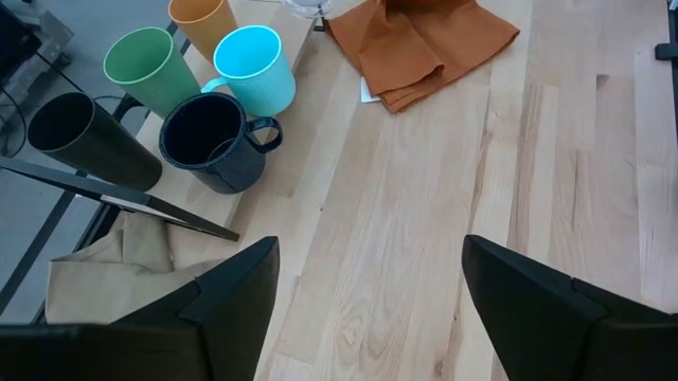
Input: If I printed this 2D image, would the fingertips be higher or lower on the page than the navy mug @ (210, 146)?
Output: lower
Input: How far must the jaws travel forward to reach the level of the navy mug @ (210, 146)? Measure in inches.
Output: 13.7 inches
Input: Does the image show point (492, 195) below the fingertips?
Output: no
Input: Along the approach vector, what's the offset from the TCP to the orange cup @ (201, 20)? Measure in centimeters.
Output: 38.7 centimeters
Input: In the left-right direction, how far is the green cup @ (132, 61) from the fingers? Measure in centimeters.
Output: 26.9 centimeters left
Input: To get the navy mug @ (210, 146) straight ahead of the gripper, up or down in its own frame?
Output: down
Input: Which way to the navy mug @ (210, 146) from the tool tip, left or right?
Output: left
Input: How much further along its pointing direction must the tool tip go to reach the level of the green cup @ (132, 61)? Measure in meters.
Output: 0.354 meters
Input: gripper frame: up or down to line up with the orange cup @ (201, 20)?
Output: up
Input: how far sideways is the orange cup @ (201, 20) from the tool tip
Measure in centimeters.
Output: 19.0 centimeters left
